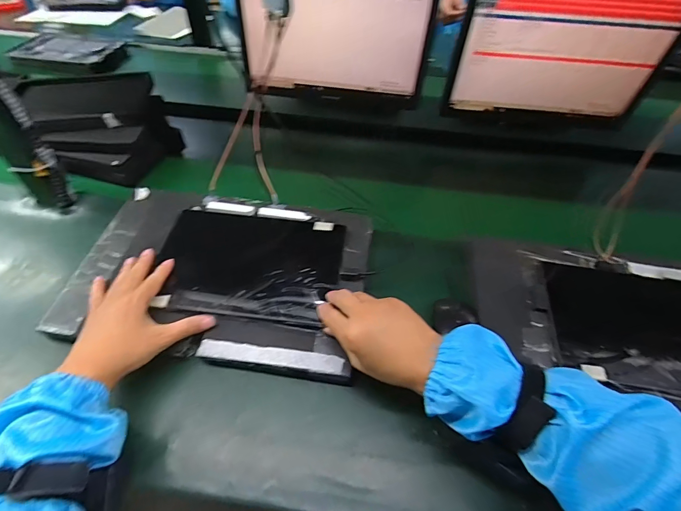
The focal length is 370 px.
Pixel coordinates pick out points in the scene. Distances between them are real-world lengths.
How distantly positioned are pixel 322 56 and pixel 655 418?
730 mm

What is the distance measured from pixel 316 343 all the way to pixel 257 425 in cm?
11.2

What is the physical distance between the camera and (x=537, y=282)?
0.506 metres

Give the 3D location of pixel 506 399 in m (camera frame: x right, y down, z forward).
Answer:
(0.148, 0.128, 0.326)

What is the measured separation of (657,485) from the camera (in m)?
0.269

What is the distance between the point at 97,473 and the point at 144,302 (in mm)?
173

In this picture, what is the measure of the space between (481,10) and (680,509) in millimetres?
676

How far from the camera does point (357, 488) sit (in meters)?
0.375

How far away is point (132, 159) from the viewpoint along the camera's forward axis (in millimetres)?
622

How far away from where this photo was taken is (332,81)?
0.745 m

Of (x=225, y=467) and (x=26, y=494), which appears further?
(x=225, y=467)

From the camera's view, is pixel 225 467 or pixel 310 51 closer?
pixel 225 467

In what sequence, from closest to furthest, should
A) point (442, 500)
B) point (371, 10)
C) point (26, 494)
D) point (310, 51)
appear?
1. point (26, 494)
2. point (442, 500)
3. point (371, 10)
4. point (310, 51)

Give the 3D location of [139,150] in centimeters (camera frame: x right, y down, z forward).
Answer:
(-34.4, -18.1, 62.6)

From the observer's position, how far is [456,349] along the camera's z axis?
0.357 m

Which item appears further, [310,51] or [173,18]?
[173,18]

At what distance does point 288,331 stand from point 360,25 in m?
0.567

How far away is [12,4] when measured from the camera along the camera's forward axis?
3.783 ft

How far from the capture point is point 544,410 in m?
0.315

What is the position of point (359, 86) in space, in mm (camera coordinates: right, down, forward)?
(39, -341, 736)

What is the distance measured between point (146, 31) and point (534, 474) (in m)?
1.325

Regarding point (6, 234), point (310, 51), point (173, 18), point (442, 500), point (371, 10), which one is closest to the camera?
point (442, 500)

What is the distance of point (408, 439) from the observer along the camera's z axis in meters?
0.403
